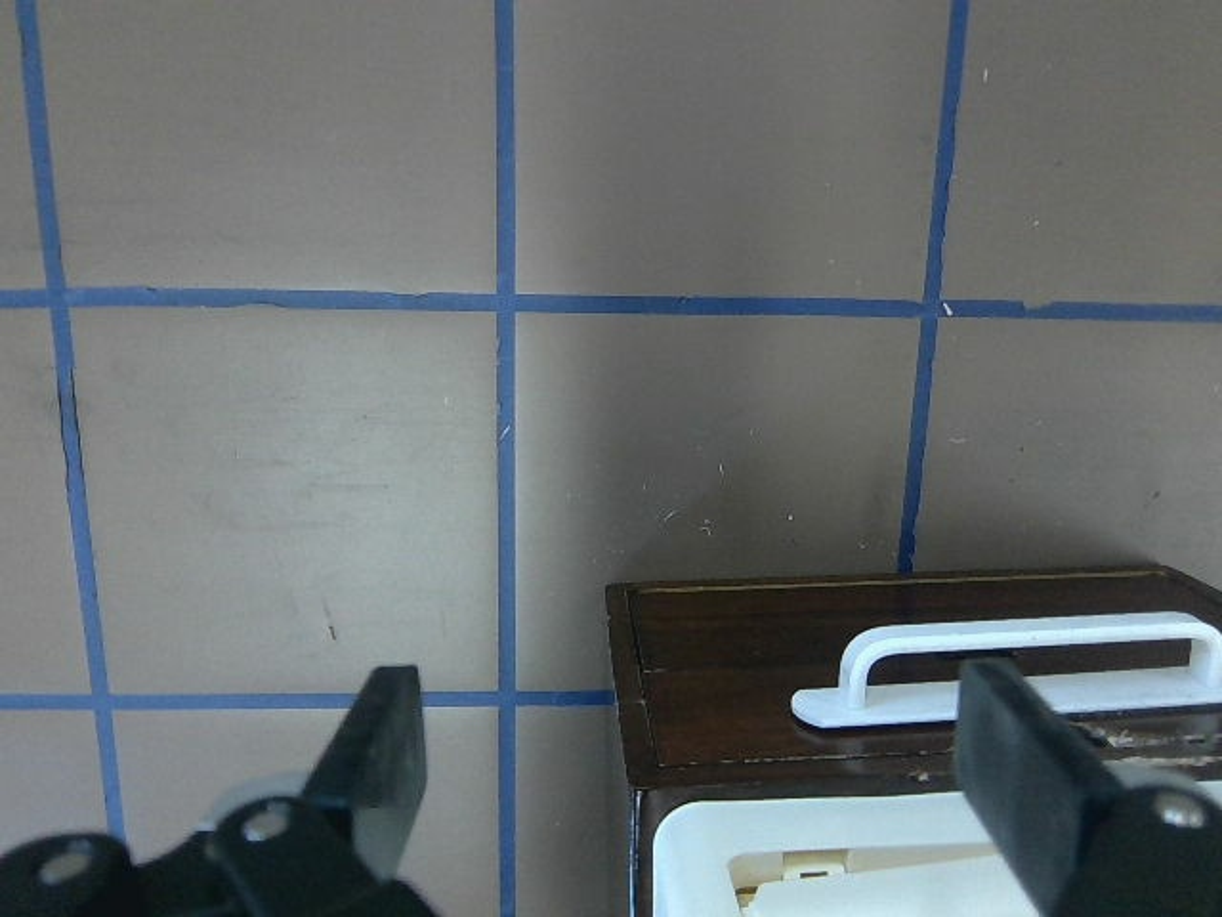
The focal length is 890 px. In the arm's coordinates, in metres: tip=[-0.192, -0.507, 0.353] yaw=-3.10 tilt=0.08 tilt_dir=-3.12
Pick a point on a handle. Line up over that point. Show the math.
Handle: at (1138, 688)
Spot straight below the gripper: (612, 395)
Error right in the image ≈ 0.237 m
Error up in the image ≈ -0.124 m
Image right, in the arm's axes = (cos(yaw), sin(yaw)) = (cos(-3.10), sin(-3.10)) = (-0.999, -0.042)
Image up, in the arm's axes = (-sin(yaw), cos(yaw)) = (0.042, -0.999)
Move = error right × image right + error up × image up = 0.237 × (-0.999, -0.042) + (-0.124) × (0.042, -0.999) = (-0.242, 0.114) m
New position = tip + move = (-0.192, -0.507) + (-0.242, 0.114) = (-0.434, -0.393) m
Distance to move = √((-0.242)² + 0.114²) = 0.268 m
Already lined up (within 0.02 m)? 0.268 ≥ 0.02, so no
